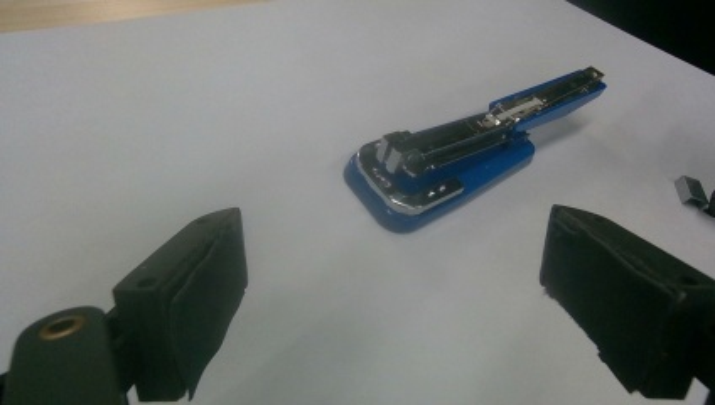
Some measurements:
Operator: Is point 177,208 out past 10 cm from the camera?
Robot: Yep.
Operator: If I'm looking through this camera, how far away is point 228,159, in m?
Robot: It's about 0.213 m away.
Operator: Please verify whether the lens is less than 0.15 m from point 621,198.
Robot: Nope.
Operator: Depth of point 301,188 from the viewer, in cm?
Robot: 20.9 cm from the camera.
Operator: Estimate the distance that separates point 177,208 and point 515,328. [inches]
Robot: They're about 7.0 in apart.
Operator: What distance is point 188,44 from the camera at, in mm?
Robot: It's 279 mm away.
